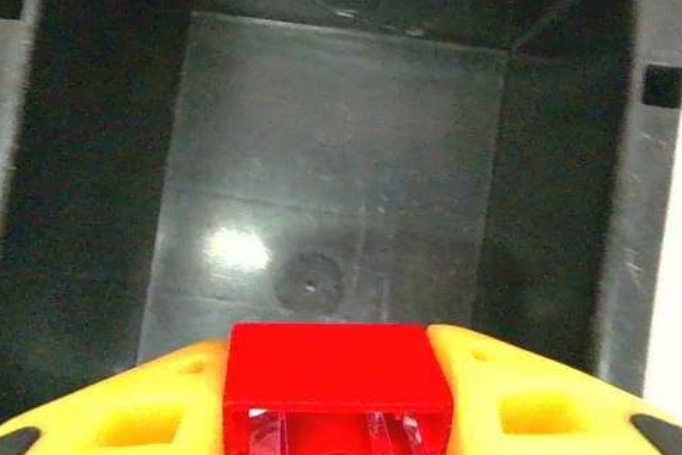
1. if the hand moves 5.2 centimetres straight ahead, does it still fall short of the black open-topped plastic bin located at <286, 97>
Yes
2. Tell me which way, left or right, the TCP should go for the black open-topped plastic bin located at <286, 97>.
In this image, the black open-topped plastic bin located at <286, 97> sits on the gripper's left.
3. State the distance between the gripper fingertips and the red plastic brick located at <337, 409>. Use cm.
Measured from the fingertips, the red plastic brick located at <337, 409> is 2.6 centimetres away.
